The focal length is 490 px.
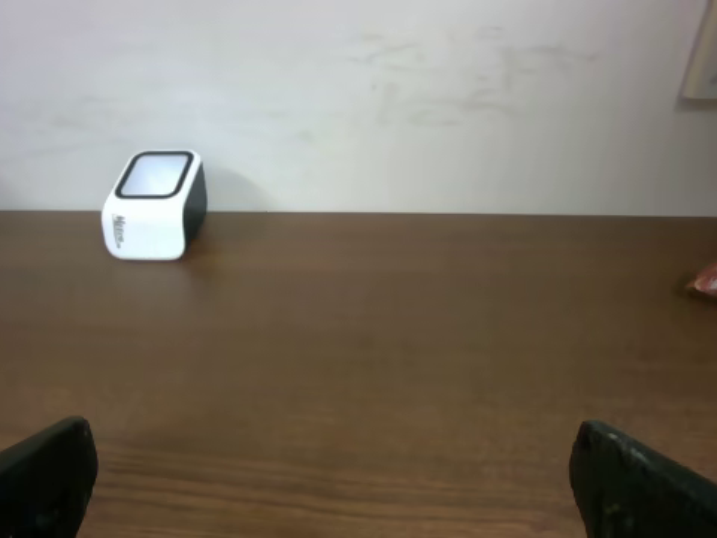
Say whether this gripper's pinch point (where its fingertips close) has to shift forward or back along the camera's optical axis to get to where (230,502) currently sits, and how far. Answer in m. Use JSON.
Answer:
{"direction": "forward", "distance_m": 0.174}

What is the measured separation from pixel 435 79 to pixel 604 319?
314 millimetres

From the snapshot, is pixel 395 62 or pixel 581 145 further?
pixel 581 145

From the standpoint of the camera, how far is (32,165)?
2.038 feet

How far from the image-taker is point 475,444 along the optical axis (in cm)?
30.7

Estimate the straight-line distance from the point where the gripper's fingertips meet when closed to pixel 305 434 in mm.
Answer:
231

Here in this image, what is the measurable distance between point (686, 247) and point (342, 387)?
1.416 feet

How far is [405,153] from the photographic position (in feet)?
1.965

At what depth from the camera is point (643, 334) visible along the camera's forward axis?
410 mm

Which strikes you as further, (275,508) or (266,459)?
(266,459)

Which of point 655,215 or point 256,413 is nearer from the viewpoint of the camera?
point 256,413

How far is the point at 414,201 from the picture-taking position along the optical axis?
0.628 meters

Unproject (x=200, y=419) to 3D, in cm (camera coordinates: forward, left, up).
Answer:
(32.3, 10.7, -10.2)

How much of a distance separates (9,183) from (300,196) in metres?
0.405

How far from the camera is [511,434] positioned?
31.5 centimetres

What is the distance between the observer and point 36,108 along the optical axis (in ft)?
1.919

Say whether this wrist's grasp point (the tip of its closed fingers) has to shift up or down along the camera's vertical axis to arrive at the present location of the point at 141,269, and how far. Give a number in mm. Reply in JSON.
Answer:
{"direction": "up", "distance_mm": 34}

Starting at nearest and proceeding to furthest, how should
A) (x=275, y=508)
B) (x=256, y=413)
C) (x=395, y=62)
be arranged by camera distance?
1. (x=275, y=508)
2. (x=256, y=413)
3. (x=395, y=62)

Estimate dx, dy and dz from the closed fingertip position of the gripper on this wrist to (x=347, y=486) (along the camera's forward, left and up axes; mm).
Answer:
(185, 1, -91)

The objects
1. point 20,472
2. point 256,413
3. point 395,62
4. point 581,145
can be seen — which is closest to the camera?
point 20,472

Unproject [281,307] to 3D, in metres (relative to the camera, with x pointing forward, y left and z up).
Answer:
(0.442, 0.071, -0.035)

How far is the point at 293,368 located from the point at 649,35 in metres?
0.506

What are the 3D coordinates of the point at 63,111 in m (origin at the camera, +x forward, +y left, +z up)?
(0.586, 0.372, 0.199)

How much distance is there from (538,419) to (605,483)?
25.9cm

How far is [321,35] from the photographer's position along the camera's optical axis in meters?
0.538

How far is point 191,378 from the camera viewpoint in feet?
1.170

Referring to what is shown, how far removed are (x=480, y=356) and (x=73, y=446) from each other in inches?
13.09
